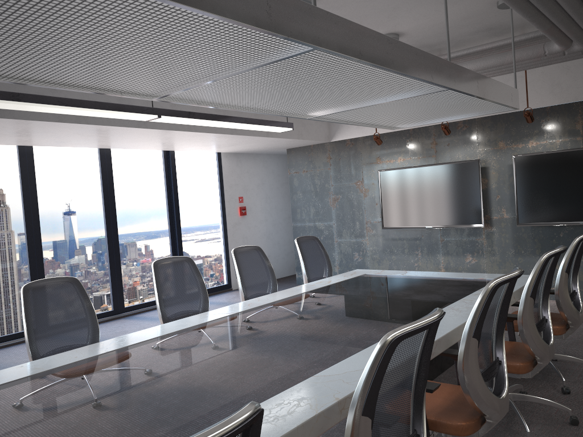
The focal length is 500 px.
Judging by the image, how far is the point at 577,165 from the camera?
247 inches

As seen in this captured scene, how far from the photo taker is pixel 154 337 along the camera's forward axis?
3.30 meters

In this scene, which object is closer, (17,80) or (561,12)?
(17,80)

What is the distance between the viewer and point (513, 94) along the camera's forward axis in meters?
4.81

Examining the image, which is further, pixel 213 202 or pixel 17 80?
pixel 213 202

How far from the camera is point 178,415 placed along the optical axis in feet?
6.64

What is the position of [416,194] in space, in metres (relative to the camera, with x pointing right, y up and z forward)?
(1.90, 0.37, 7.66)

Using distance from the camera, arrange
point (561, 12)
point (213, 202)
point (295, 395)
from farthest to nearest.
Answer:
point (213, 202), point (561, 12), point (295, 395)

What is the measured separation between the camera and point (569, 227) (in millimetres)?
6479

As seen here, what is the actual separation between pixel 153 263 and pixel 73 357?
132 centimetres

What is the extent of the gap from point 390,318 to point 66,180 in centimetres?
555

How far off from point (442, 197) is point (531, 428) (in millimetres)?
4542

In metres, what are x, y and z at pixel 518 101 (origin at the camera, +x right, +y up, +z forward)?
(2.21, 1.14, 4.91)

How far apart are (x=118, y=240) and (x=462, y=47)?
559 cm

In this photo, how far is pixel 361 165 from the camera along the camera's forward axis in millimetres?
8382

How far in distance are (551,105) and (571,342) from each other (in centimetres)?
319

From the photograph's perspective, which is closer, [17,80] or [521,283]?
[17,80]

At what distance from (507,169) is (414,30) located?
251cm

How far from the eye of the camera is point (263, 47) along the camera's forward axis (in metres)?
2.42

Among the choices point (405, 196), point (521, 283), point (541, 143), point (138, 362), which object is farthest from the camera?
point (405, 196)

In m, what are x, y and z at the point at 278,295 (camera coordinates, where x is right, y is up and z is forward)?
(-0.12, -0.68, 4.46)

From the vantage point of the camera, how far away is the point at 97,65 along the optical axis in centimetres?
251

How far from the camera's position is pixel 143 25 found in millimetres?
2020
